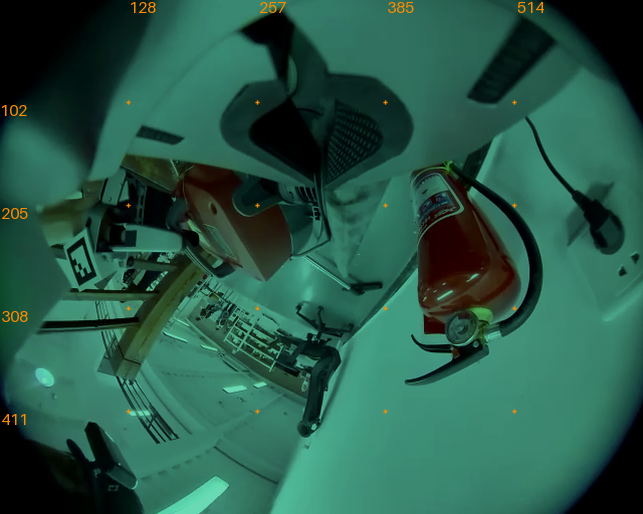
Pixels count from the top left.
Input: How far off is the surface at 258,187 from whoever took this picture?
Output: 125 millimetres
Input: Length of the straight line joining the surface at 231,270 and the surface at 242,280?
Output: 2066 millimetres
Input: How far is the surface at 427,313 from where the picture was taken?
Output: 174 millimetres
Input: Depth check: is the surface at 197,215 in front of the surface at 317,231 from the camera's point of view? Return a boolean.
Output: true
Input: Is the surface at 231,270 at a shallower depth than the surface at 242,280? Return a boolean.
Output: true
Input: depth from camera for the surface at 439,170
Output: 256 millimetres
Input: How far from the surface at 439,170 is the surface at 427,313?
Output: 311 millimetres
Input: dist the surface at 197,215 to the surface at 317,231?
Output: 181 millimetres
